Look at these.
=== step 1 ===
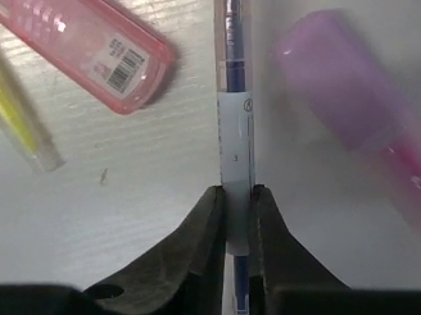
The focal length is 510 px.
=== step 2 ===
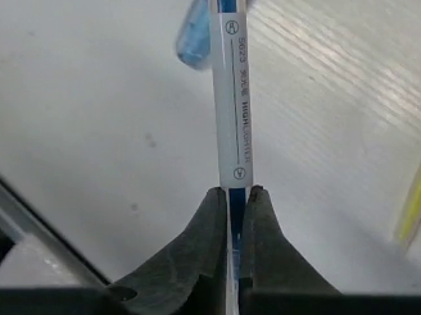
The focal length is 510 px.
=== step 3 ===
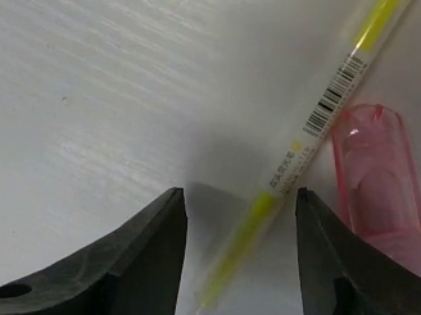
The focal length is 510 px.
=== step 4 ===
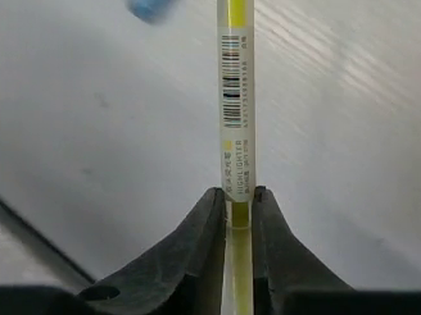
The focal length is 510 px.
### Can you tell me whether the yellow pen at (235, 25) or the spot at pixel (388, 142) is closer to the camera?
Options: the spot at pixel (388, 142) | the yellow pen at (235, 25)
the yellow pen at (235, 25)

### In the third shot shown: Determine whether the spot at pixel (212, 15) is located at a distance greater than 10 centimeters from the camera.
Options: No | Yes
Yes

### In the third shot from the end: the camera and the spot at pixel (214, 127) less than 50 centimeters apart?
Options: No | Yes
Yes

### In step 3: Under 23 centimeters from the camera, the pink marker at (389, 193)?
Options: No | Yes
Yes

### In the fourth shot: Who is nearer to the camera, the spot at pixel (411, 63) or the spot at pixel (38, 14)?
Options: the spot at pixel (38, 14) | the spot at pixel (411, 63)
the spot at pixel (411, 63)

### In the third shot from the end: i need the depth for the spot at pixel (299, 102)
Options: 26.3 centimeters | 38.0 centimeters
26.3 centimeters

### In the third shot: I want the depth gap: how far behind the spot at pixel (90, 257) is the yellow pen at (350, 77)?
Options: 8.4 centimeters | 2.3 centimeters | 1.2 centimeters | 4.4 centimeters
4.4 centimeters

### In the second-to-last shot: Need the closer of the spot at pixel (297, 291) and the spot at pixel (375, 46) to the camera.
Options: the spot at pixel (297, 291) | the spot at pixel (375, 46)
the spot at pixel (375, 46)

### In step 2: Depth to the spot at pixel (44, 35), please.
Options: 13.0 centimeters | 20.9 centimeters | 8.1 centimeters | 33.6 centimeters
33.6 centimeters

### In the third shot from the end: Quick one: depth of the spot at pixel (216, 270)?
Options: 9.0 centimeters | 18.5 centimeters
9.0 centimeters

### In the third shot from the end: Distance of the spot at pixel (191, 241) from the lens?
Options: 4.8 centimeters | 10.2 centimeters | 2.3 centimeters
10.2 centimeters

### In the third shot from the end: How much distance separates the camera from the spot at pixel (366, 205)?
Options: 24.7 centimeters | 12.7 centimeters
24.7 centimeters

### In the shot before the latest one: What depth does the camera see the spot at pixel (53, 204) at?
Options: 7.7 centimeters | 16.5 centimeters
16.5 centimeters

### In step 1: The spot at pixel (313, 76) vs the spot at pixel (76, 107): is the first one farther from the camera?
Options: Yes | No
No

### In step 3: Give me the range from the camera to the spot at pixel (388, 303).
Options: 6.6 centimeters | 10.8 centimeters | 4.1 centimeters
6.6 centimeters

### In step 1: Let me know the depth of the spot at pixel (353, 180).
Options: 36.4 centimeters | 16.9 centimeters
16.9 centimeters

